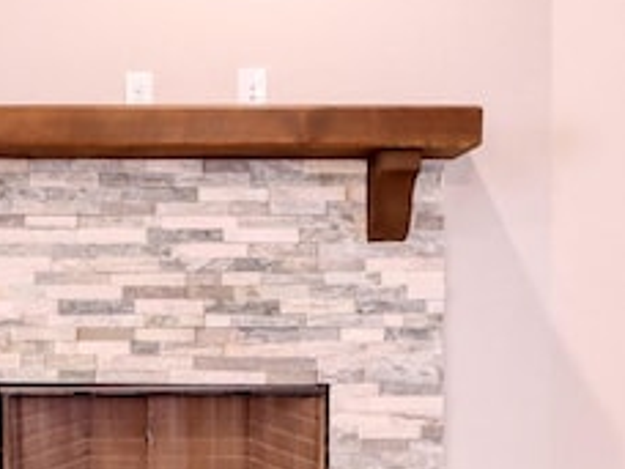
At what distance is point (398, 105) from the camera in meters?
1.94

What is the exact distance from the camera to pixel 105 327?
6.48 feet

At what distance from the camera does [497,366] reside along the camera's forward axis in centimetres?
211

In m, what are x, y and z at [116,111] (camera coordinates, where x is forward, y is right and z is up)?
(1.72, -0.43, 0.26)

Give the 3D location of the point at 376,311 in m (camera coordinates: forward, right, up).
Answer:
(2.06, 0.15, -0.19)

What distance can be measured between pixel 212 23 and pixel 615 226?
110 cm

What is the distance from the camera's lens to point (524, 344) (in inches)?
83.4

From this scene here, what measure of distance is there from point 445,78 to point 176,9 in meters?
0.69

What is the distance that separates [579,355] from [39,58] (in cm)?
153

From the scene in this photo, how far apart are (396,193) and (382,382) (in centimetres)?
48

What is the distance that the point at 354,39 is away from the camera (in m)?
2.10

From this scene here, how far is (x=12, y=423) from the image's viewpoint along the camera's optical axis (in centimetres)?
197

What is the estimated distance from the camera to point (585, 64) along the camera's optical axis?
6.96 feet

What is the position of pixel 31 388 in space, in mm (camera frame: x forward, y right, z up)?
(1957, -713, -388)

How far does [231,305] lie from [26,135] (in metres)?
0.65

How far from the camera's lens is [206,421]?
2.13 m

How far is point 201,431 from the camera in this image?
213 cm

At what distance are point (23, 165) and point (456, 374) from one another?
1204 millimetres
